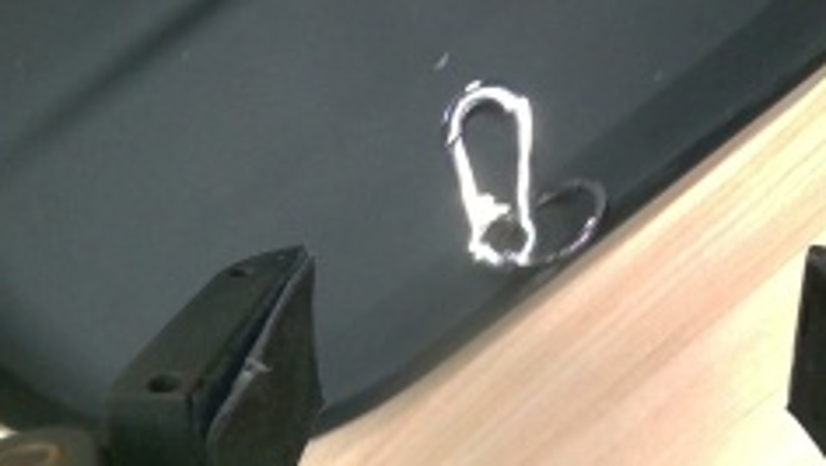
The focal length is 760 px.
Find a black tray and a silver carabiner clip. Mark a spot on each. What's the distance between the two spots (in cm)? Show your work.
Black tray: pixel (155, 29), depth ≈ 19.1 cm
Silver carabiner clip: pixel (491, 211), depth ≈ 19.8 cm
Difference across the image ≈ 9.6 cm
Depth difference = 19.8 − 19.1 = 0.7 cm
Total distance = √(difference across the image² + depth difference²) = √(9.6² + 0.7²) = 9.6 cm
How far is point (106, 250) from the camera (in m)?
0.187
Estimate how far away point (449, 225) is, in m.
0.196
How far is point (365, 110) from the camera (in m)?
0.196
